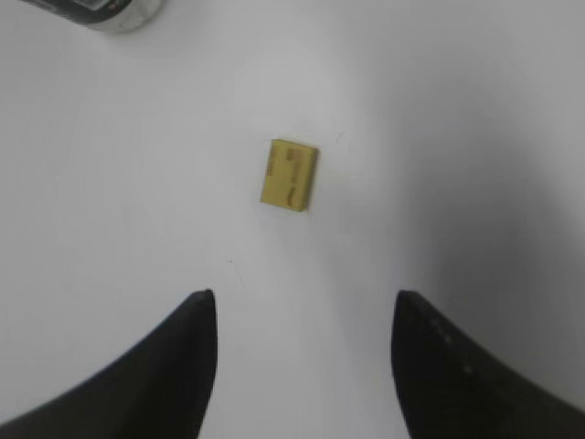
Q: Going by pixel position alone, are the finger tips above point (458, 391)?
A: Yes
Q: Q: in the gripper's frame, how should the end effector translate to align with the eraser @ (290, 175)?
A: Left 0.2 inches, then up 0.5 inches
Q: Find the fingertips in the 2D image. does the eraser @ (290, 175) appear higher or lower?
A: Higher
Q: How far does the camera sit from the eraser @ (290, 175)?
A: 8.4 inches
